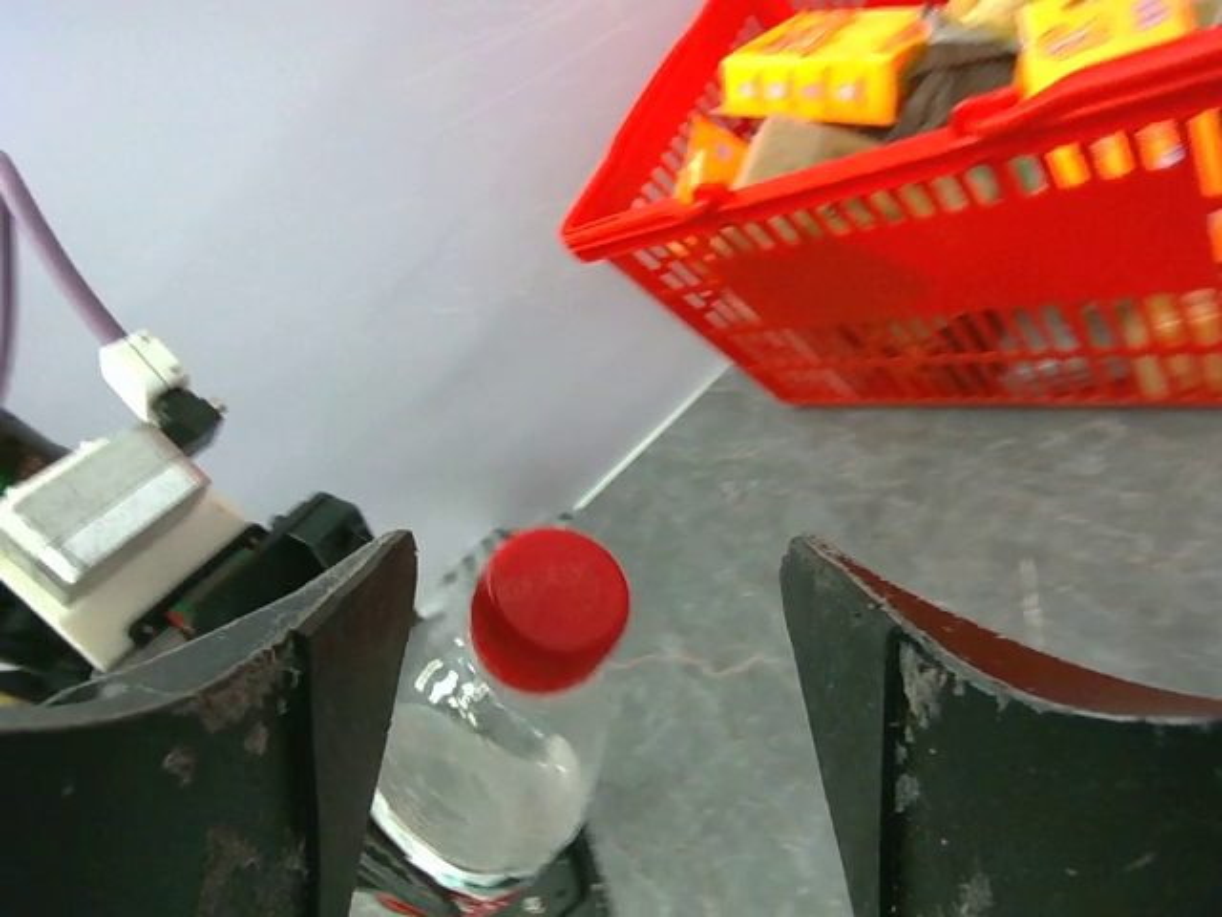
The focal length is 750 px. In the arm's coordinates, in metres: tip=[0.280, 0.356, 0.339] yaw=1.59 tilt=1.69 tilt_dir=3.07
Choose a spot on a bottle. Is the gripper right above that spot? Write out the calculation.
Bottle: at (537, 621)
Going straight down, the gripper lands at: (599, 551)
Error right in the image: about -0.013 m
Error up in the image: about -0.013 m
Image right, in the arm's axes = (cos(yaw), sin(yaw)) = (cos(1.59), sin(1.59)) = (-0.019, 1.000)
Image up, in the arm's axes = (-sin(yaw), cos(yaw)) = (-1.000, -0.019)
Move = error right * image right + error up * image up = -0.013 * (-0.019, 1.000) + (-0.013) * (-1.000, -0.019) = (0.013, -0.013) m
New position = tip + move = (0.280, 0.356) + (0.013, -0.013) = (0.293, 0.343) m
Distance to move = sqrt(0.013^2 + (-0.013)^2) = 0.018 m
Lined up (within 0.02 m)? 0.018 < 0.02, so yes
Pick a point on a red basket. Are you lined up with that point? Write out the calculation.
Red basket: at (930, 268)
Going straight down, the gripper lands at: (599, 551)
Error right in the image: about 0.088 m
Error up in the image: about 0.252 m
Image right, in the arm's axes = (cos(yaw), sin(yaw)) = (cos(1.59), sin(1.59)) = (-0.019, 1.000)
Image up, in the arm's axes = (-sin(yaw), cos(yaw)) = (-1.000, -0.019)
Move = error right * image right + error up * image up = 0.088 * (-0.019, 1.000) + 0.252 * (-1.000, -0.019) = (-0.254, 0.083) m
New position = tip + move = (0.280, 0.356) + (-0.254, 0.083) = (0.026, 0.439) m
Distance to move = sqrt((-0.254)^2 + 0.083^2) = 0.267 m
Lined up (within 0.02 m)? 0.267 >= 0.02, so no
